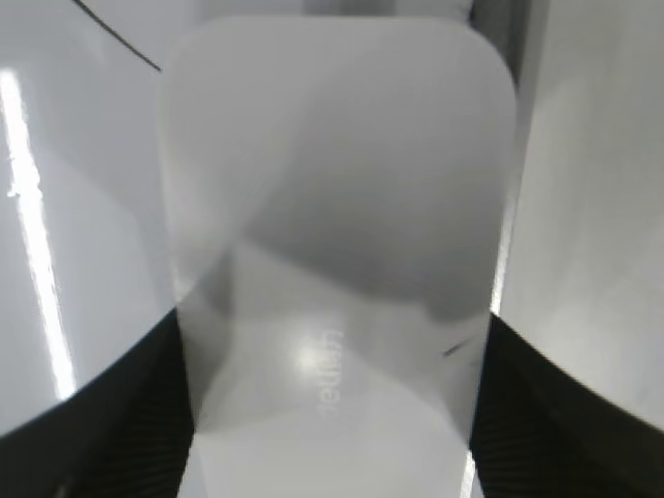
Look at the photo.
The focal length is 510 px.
Input: What depth would a depth sensor at the camera report for the eraser at 338,239? (in centimeters)
Output: 10.0 cm
Input: How far do you reckon the point at 585,431 is from the eraser at 338,239? (in centimeters)
Output: 5.2 cm
Input: For this photo, is the point at 447,172 or the point at 287,466 closer to the camera?
Output: the point at 447,172
Input: How far into the scene is the point at 578,445, counting from the camera? (in centimeters)
Output: 6.7 cm
Input: Work out how far the point at 578,176 is from the camera's viewpoint. (in centimeters)
Output: 14.7 cm
